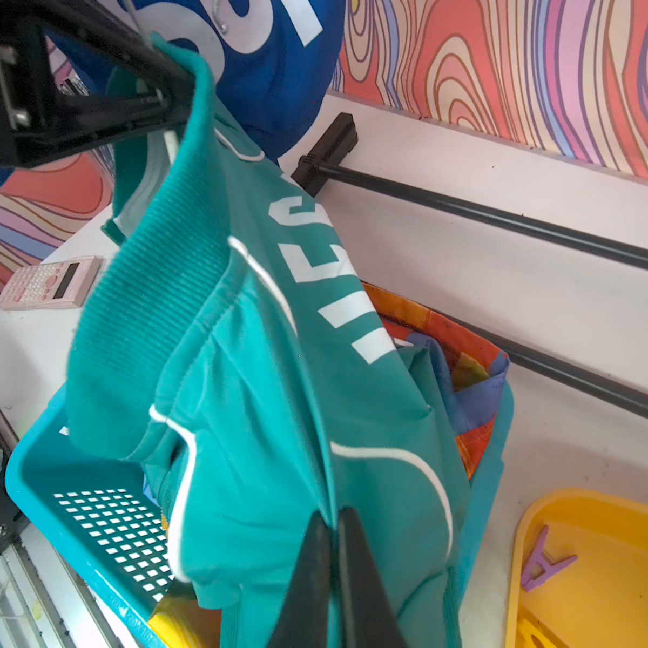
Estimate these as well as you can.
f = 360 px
If you push the purple clothespin at (x=544, y=565) sideways from its left side, as seen from the camera, does it move away from the gripper or toward the gripper?

away from the gripper

Would tapping the yellow tray at (x=645, y=521) from the right move it closer to the middle of the image?

yes

To drag the purple clothespin at (x=544, y=565) toward the middle of the image, which side of it do you hold, right or left?

left

If I'm looking into the lens and want the rainbow patchwork jacket at (x=459, y=359) moved next to the teal jacket at (x=258, y=359), do I move it to my left or right?

right

